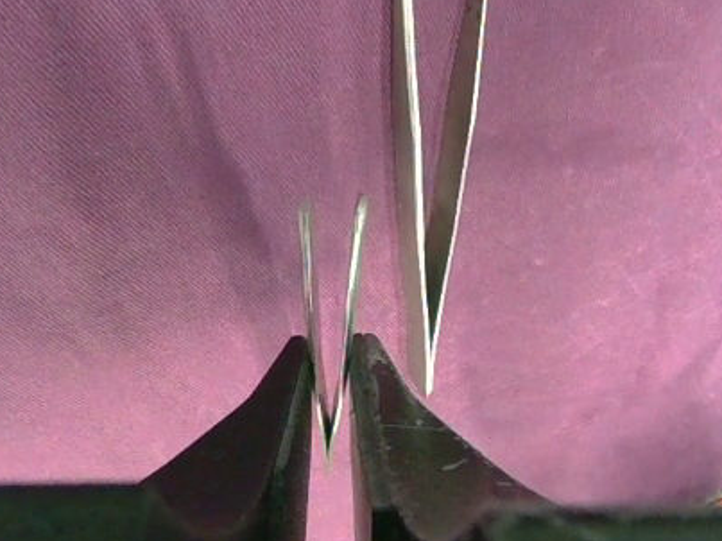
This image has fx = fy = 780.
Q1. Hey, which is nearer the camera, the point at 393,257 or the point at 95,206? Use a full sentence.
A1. Of the point at 393,257 and the point at 95,206, the lower depth value goes to the point at 95,206.

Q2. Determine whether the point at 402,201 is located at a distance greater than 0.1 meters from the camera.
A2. yes

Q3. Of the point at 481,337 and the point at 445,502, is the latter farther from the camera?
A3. no

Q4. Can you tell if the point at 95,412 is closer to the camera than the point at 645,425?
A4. yes

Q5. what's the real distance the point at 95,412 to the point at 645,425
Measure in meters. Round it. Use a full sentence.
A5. The point at 95,412 and the point at 645,425 are 0.20 meters apart.

